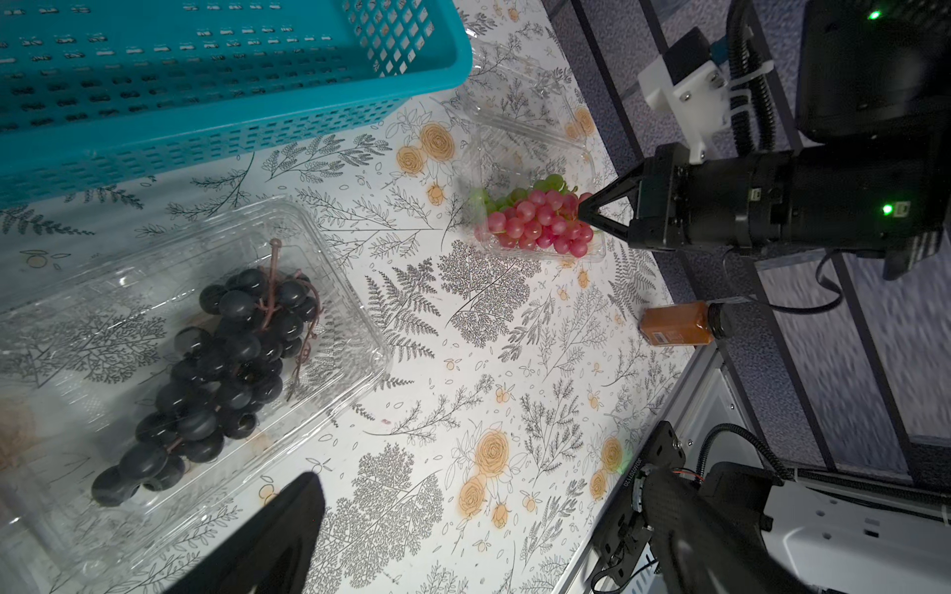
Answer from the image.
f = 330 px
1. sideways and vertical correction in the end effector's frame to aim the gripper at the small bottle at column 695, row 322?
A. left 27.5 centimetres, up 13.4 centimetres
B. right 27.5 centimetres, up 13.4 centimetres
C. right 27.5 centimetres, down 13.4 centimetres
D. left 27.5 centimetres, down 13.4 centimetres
C
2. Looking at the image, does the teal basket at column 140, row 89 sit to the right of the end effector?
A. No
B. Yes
A
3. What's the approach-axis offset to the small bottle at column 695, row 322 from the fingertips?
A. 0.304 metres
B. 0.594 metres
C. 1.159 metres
A
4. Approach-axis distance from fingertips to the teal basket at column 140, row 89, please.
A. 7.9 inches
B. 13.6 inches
A
